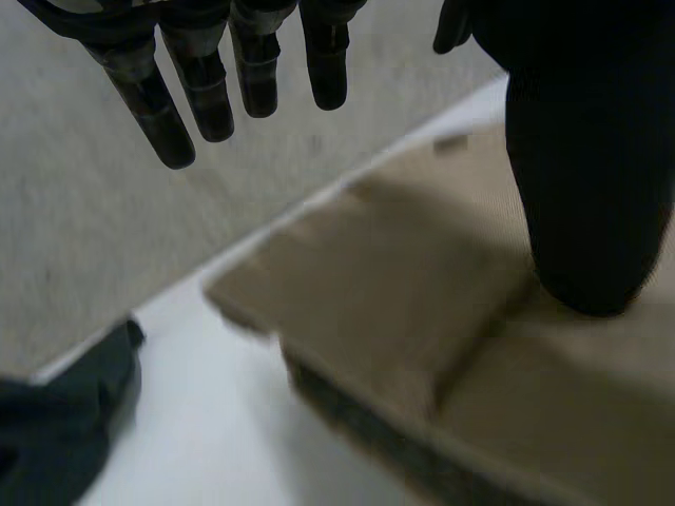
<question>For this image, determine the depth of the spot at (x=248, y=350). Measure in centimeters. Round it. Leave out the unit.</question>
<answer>32</answer>
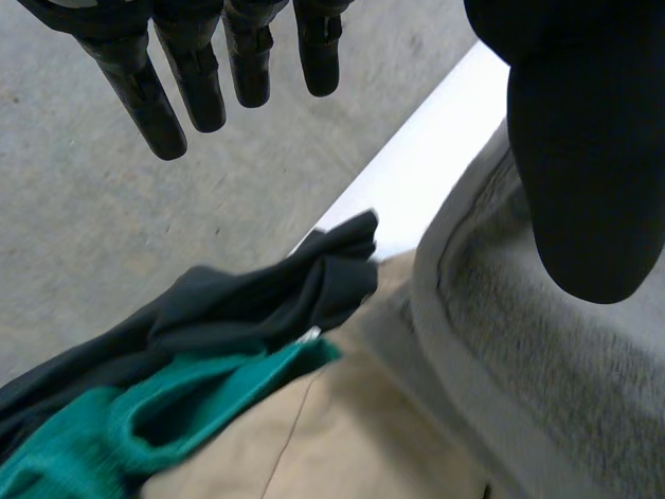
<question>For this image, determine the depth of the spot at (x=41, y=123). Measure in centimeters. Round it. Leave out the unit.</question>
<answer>50</answer>
